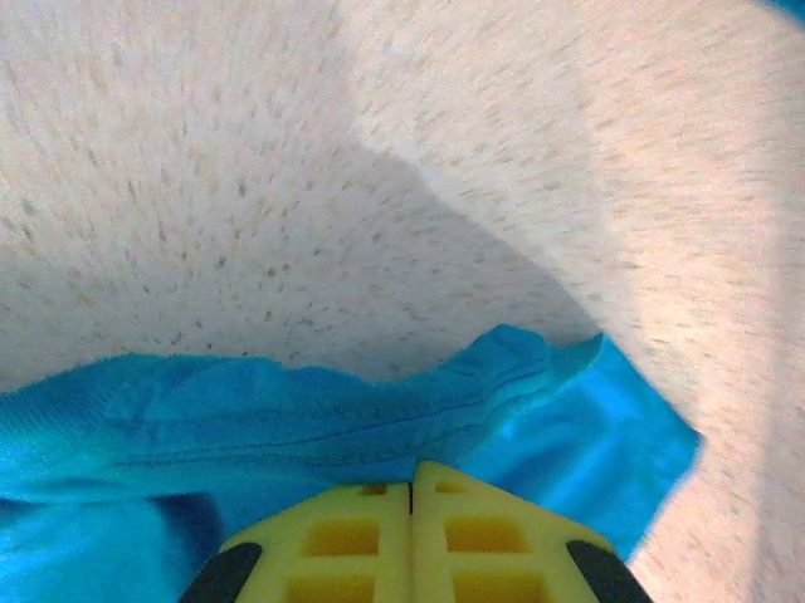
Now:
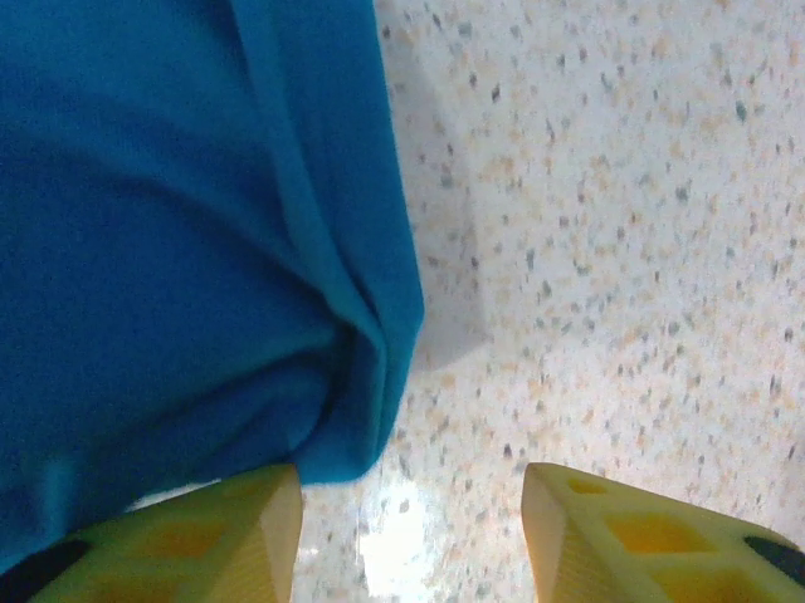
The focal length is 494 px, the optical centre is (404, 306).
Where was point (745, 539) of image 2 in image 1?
on the gripper
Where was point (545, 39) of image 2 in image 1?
[534, 211]
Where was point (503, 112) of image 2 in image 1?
[510, 237]
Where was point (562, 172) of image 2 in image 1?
[534, 270]
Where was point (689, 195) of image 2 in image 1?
[599, 299]
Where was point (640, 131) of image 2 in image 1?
[576, 261]
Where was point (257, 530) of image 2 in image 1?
on the gripper
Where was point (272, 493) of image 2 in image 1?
on the gripper
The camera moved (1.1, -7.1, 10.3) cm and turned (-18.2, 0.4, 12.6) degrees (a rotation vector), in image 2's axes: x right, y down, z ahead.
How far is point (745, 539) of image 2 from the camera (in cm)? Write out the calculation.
Same point in image 1: it moves with the camera, so can't triangulate
Depth: about 6.3 cm
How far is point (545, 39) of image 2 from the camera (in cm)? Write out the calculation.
Same point in image 1: (534, 211)
Lens distortion: small
Without the rotation = (534, 211) rotated by (18.2, -0.4, -12.6) degrees = (502, 2)
Parallax in x = 502 - 545 = -43 px
Pixels from centre = 502 - 404 = 98 px
Depth = (focal length * move right - pixels from centre * move ahead) / parallax = (494 * 1.1 - 98 * 10.3) / (-43) = (543.4 - 1009.4) / (-43) = -466 / (-43) = 10.8 cm
